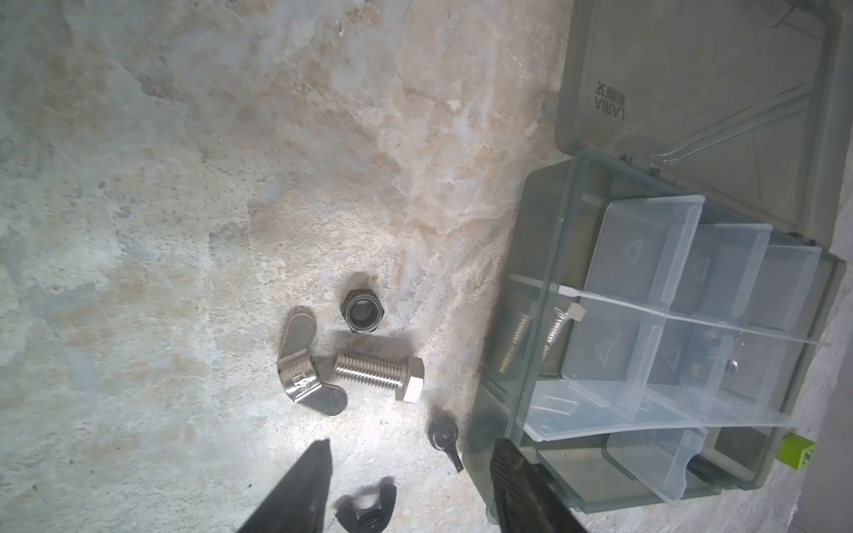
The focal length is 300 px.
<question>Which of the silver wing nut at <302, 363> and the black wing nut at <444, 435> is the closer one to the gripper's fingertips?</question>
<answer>silver wing nut</answer>
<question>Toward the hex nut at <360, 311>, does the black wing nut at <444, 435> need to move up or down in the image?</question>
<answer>up</answer>
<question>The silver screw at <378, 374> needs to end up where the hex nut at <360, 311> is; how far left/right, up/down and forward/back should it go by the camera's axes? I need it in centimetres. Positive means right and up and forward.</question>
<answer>(-1.0, +3.2, +0.4)</answer>
